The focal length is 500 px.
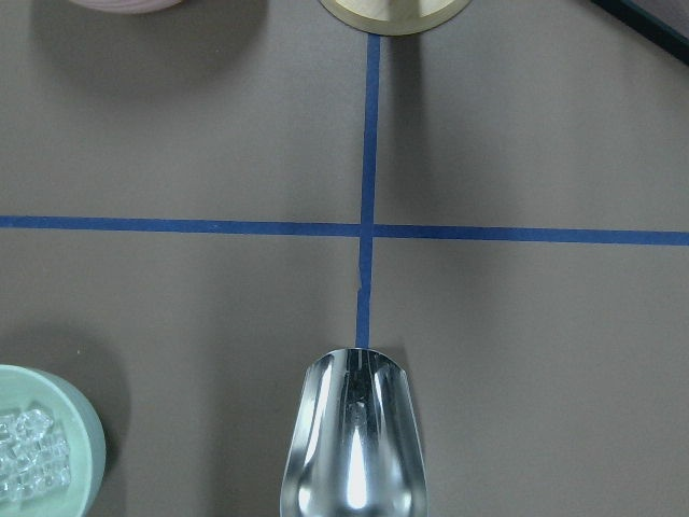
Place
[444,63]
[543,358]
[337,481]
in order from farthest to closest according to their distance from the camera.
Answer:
[444,63]
[543,358]
[337,481]

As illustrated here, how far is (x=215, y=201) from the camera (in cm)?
39.4

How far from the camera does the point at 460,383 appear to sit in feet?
1.209

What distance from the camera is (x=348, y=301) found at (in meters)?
0.380

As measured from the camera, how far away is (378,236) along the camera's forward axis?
15.07 inches

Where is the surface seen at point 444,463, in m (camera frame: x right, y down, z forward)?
(0.072, 0.151, 0.364)

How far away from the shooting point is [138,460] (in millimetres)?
379

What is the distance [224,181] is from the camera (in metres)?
0.395

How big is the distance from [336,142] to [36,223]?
0.251 meters

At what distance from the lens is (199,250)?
0.391 metres

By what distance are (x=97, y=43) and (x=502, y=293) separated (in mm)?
384

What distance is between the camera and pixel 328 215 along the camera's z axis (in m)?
0.387

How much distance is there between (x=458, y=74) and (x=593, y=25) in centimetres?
11.2

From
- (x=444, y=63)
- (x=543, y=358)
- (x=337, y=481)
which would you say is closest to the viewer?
(x=337, y=481)

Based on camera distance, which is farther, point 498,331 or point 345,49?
point 345,49

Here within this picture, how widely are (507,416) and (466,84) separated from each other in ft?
0.832

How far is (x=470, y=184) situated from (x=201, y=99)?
225 mm

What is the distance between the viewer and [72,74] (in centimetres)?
41.1

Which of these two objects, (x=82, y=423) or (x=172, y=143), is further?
(x=172, y=143)

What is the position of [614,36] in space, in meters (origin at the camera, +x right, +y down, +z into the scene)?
(0.208, -0.171, 0.385)

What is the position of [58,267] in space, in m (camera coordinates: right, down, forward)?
(-0.229, 0.009, 0.397)

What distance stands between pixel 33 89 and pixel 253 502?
1.235 feet

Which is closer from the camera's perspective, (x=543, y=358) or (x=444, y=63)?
(x=543, y=358)
